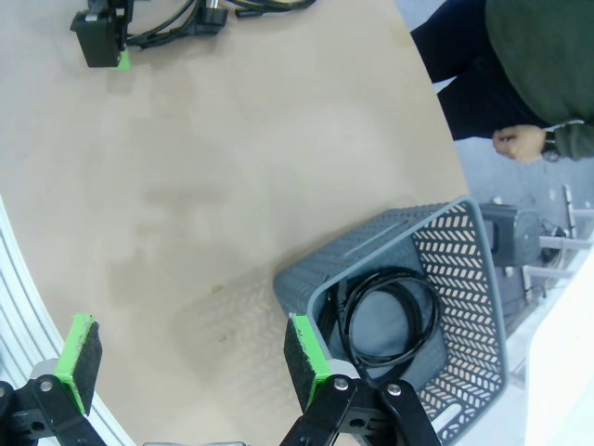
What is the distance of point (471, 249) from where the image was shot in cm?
36.3

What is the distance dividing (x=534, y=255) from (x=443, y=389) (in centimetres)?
125.9

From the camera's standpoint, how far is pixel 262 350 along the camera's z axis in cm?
37.0

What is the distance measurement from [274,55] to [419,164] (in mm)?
241

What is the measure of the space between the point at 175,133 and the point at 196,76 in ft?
0.228

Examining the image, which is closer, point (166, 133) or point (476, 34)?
point (166, 133)

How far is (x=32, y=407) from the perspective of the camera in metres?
0.063

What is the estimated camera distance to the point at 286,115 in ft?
1.220

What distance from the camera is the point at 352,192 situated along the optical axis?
0.403 meters

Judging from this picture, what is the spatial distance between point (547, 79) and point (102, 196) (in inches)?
27.93

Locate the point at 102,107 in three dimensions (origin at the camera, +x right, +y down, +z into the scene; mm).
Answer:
(-208, -131, 302)

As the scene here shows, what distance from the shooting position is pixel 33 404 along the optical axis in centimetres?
6.4

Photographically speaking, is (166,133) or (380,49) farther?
(380,49)

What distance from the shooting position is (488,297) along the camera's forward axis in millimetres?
368

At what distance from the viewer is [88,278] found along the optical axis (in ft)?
0.996

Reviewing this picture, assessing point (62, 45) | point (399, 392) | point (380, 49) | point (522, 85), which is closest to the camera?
point (399, 392)

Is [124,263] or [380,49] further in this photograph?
[380,49]

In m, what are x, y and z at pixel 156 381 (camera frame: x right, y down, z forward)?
(-0.158, 0.170, 0.328)

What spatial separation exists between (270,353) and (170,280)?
0.142 metres

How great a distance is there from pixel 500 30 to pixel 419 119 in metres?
0.314

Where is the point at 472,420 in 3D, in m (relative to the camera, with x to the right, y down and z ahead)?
(0.242, 0.262, 0.366)

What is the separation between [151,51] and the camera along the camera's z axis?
1.036 ft

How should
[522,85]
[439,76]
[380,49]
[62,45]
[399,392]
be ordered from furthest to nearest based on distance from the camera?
1. [439,76]
2. [522,85]
3. [380,49]
4. [62,45]
5. [399,392]
